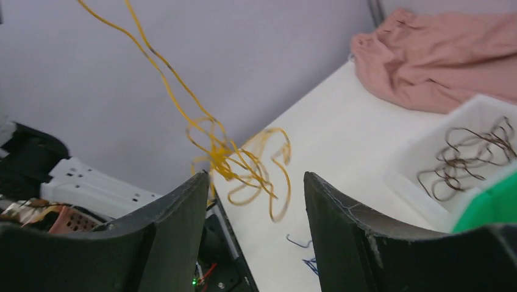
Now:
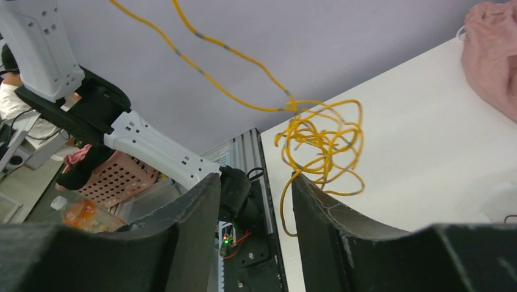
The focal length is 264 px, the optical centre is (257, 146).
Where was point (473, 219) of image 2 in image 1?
[396, 182]
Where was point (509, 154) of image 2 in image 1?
[407, 131]
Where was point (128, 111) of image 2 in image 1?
[68, 157]
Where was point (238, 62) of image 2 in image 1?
[174, 109]
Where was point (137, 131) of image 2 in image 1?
[80, 175]
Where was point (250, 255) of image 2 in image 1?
[220, 284]
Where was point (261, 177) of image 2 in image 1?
[216, 210]
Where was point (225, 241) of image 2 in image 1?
[192, 282]
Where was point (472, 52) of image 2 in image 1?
[361, 67]
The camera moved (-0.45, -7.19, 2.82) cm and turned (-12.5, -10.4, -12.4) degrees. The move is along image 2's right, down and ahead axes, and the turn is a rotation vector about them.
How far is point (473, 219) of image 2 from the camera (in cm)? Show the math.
Same point in image 1: (396, 182)
Lens distortion: small
Corrected for the turn = (396, 182) rotated by (12.5, 10.4, 12.4) degrees = (454, 163)
Disparity in y = 163 - 219 = -56 px
Pixels from centre = 163 - 146 = 17 px
Depth = (focal length * move down - pixels from centre * move ahead) / disparity = (264 * (-7.19) - 17 * 2.82) / (-56) = (-1898.16 - 47.94) / (-56) = -1946.1 / (-56) = 34.8 cm
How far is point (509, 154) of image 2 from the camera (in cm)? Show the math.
Same point in image 1: (407, 131)
Lens distortion: small
Corrected for the turn = (407, 131) rotated by (12.5, 10.4, 12.4) degrees = (490, 110)
Disparity in y = 110 - 154 = -44 px
Pixels from centre = 110 - 146 = -36 px
Depth = (focal length * move down - pixels from centre * move ahead) / disparity = (264 * (-7.19) - (-36) * 2.82) / (-44) = (-1898.16 - (-101.52)) / (-44) = -1796.64 / (-44) = 40.8 cm
